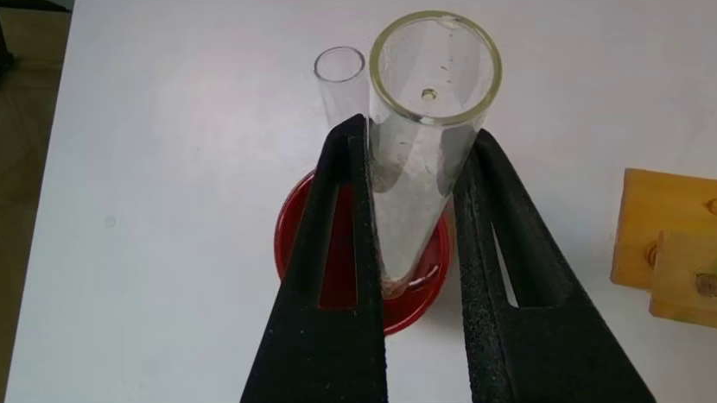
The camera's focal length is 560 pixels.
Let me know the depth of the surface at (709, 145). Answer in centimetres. Approximately 29.9 centimetres.
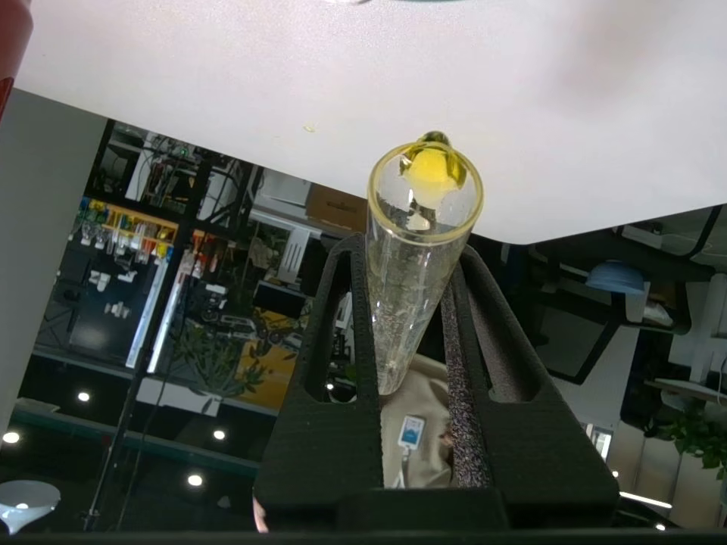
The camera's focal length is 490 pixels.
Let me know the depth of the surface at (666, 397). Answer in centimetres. Approximately 287.8 centimetres.
